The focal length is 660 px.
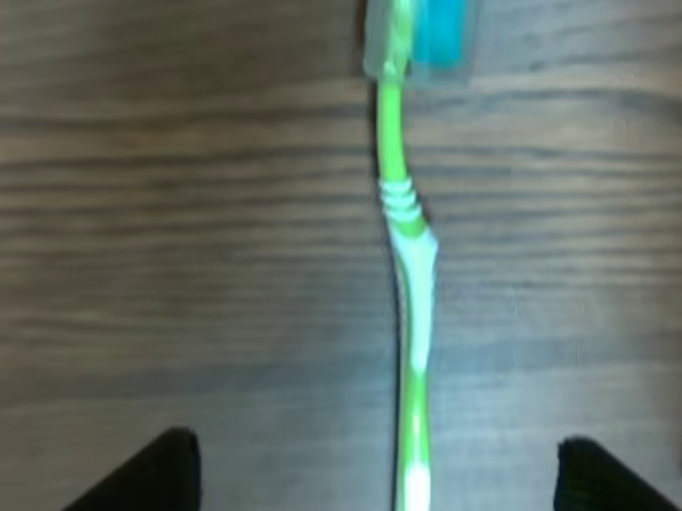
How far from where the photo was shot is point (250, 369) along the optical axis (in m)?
0.185

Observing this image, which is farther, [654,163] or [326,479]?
[326,479]

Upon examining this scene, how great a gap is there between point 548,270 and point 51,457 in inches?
6.05

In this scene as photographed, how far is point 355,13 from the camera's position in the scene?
5.82 inches

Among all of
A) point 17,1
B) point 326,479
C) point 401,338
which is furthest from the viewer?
point 326,479

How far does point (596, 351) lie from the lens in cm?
17.7

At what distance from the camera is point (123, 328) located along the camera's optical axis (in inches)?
7.19

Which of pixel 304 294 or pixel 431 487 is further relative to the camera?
pixel 431 487

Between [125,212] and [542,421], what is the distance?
12.8cm

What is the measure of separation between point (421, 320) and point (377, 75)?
65mm

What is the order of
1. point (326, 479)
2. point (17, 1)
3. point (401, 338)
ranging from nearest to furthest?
1. point (17, 1)
2. point (401, 338)
3. point (326, 479)

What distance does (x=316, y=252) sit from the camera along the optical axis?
6.73 inches

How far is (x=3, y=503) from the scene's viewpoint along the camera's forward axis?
0.209 metres

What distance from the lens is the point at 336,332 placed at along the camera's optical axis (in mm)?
179

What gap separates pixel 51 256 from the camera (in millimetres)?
176

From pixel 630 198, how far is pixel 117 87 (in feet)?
0.423

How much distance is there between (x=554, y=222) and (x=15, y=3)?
13.9cm

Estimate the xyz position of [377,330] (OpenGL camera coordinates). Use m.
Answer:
(0.010, -0.020, -0.178)

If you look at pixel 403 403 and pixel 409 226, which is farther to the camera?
pixel 403 403

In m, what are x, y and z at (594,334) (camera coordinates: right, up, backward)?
(0.070, -0.022, -0.175)

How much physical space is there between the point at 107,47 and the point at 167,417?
103 mm

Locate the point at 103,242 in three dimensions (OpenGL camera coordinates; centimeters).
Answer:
(-6.1, 0.4, -17.3)

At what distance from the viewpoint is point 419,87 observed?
0.153 m
